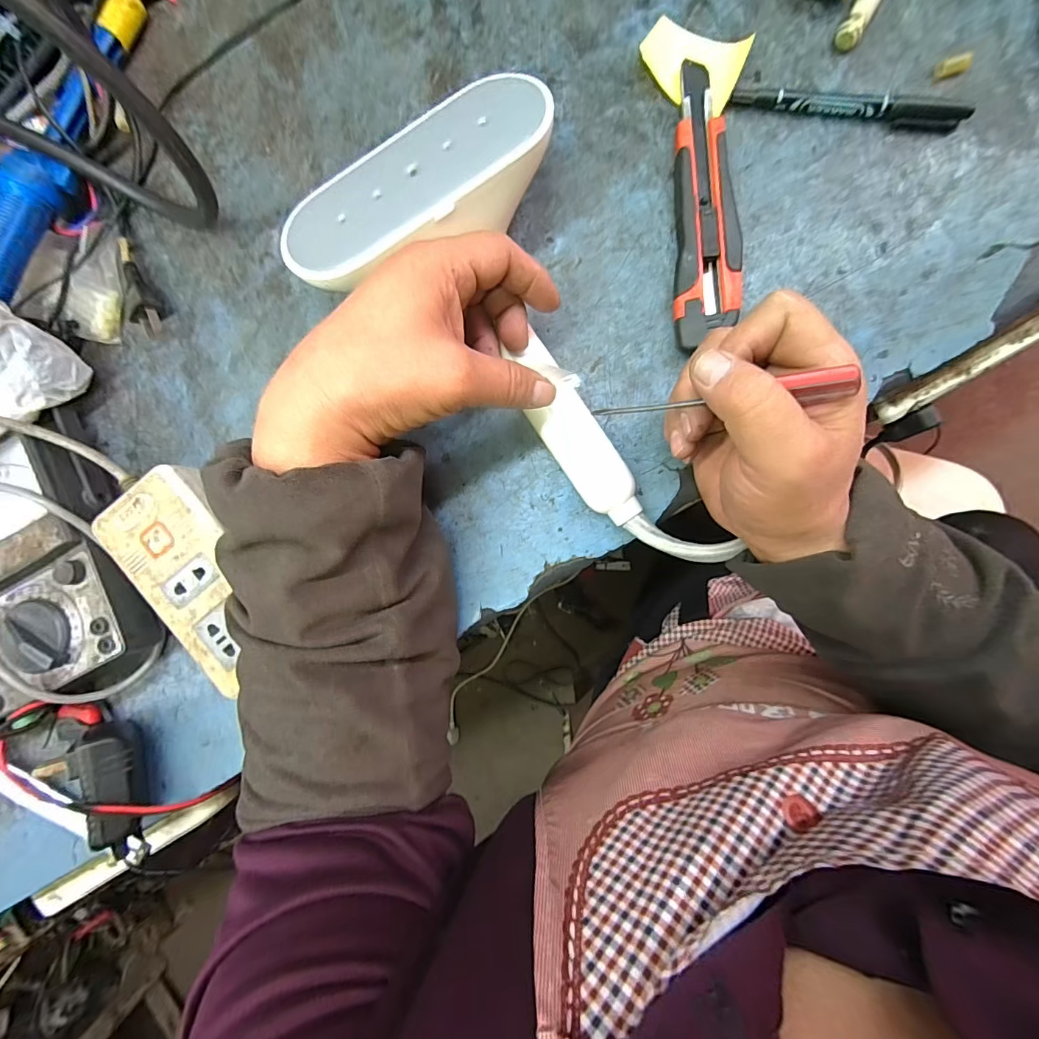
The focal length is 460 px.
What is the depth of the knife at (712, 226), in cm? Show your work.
Edges: (691, 61), (689, 354)
True span across the view ≈ 18.3 cm
Apparent span = √((691 − 689)² + (354 − 61)²) = 293 px
Depth = focal length × true span ÷ apparent span = 460 × 18.3 ÷ 293 = 28.7 cm
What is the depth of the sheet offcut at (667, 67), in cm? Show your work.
Edges: (638, 46), (740, 75)
True span across the view ≈ 6.7 cm
Apparent span = √((740 − 638)² + (75 − 46)²) = 106 px
Depth = focal length × true span ÷ apparent span = 460 × 6.7 ÷ 106 = 29.1 cm
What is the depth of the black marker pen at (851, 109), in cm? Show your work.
Edges: (732, 94), (969, 118)
True span across the view ≈ 14.7 cm
Apparent span = √((969 − 732)² + (118 − 94)²) = 238 px
Depth = focal length × true span ÷ apparent span = 460 × 14.7 ÷ 238 = 28.4 cm
